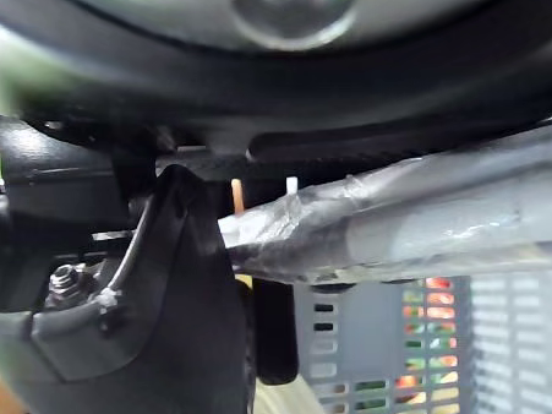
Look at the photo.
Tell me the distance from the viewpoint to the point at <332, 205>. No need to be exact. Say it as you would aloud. seventy-nine millimetres
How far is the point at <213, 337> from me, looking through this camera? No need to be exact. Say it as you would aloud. sixty-seven millimetres
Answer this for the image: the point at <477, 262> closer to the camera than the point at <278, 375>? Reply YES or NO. YES
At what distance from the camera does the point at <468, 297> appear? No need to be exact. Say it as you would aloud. two hundred ninety-five millimetres
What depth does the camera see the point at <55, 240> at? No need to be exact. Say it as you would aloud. sixty-one millimetres
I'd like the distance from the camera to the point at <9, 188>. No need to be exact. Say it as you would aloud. fifty-eight millimetres
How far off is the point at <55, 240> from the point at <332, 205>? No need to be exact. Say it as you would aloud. fifty-three millimetres
